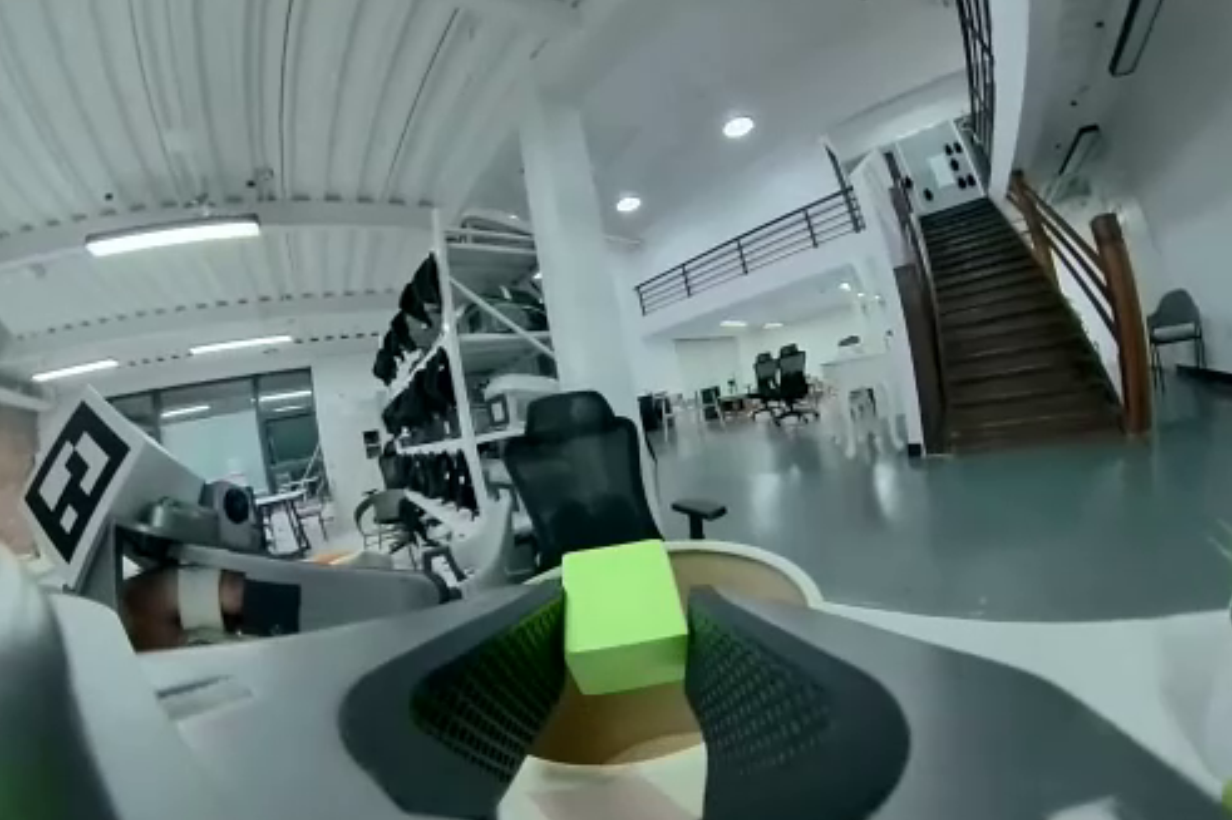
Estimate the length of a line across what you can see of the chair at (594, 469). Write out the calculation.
Real size ≈ 46.9 cm
Endpoints: (515, 491), (638, 457)
Apparent size = √((638 - 515)² + (491 - 457)²) = 128 px
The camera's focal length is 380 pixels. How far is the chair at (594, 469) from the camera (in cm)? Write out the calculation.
Depth = focal length · real size / apparent size = 380 · 46.9 / 128 = 139.2 cm
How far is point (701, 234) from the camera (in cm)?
607.8
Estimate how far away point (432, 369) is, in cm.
145.0
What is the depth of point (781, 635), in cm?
7.1
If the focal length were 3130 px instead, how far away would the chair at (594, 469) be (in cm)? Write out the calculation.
Depth = focal length · real size / apparent size = 3130 · 46.9 / 128 = 1146.9 cm
